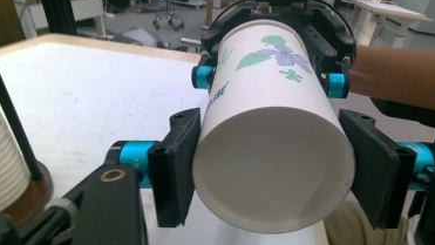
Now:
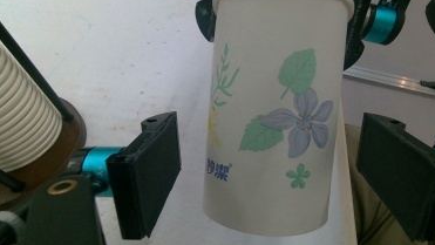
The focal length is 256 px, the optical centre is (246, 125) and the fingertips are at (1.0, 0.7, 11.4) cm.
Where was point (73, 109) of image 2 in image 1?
[44, 169]
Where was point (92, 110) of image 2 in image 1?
[63, 172]
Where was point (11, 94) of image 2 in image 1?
out of view
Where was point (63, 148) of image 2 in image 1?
[25, 206]
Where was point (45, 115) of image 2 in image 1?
[13, 170]
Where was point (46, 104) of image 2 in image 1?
[17, 160]
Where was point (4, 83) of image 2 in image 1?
out of view
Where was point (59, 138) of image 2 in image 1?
[22, 196]
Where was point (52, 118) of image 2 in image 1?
[19, 175]
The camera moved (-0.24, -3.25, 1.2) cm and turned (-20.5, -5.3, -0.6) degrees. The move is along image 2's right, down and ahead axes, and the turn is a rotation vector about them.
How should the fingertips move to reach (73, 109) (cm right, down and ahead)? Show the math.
Same point in image 1: (44, 169)
Lens distortion: small
Without the rotation = (44, 169) rotated by (20.5, 5.3, 0.6) degrees = (79, 75)
Shift in y = 75 - 109 = -34 px
Pixels from centre = 75 - 125 = -50 px
Depth = (focal length × move down - pixels from centre × move ahead) / shift = (256 × (-3.25) - (-50) × 1.2) / (-34) = (-832 - (-60)) / (-34) = -772 / (-34) = 22.7 cm
Right of the camera ≈ -15.5 cm
Down from the camera ≈ -1.4 cm
From the fingertips = (right, down, depth) - fingertips = (-15.5, -1.4, 22.7) - (1.0, 0.7, 11.4) = (-16.5, -2.1, 11.3) cm
If I closed now, would that point be between the fingertips? no
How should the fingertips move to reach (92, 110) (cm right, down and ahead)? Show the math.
Same point in image 1: (63, 172)
Lens distortion: small
Without the rotation = (63, 172) rotated by (20.5, 5.3, 0.6) degrees = (97, 78)
Shift in y = 78 - 110 = -32 px
Pixels from centre = 78 - 125 = -47 px
Depth = (focal length × move down - pixels from centre × move ahead) / shift = (256 × (-3.25) - (-47) × 1.2) / (-32) = (-832 - (-56.4)) / (-32) = -775.6 / (-32) = 24.2 cm
Right of the camera ≈ -14.8 cm
Down from the camera ≈ -1.4 cm
From the fingertips = (right, down, depth) - fingertips = (-14.8, -1.4, 24.2) - (1.0, 0.7, 11.4) = (-15.8, -2.1, 12.8) cm
If I closed now, would that point be between the fingertips? no
